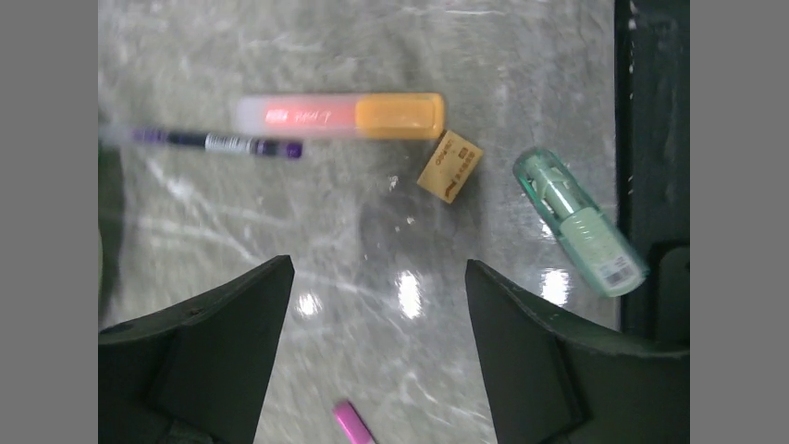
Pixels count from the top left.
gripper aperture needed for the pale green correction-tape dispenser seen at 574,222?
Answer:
0.025 m
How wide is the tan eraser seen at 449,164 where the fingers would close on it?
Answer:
0.022 m
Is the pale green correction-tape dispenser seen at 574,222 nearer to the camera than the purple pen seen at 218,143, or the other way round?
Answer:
the pale green correction-tape dispenser
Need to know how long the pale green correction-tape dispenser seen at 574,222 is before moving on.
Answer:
0.088 m
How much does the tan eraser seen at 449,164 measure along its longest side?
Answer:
0.032 m
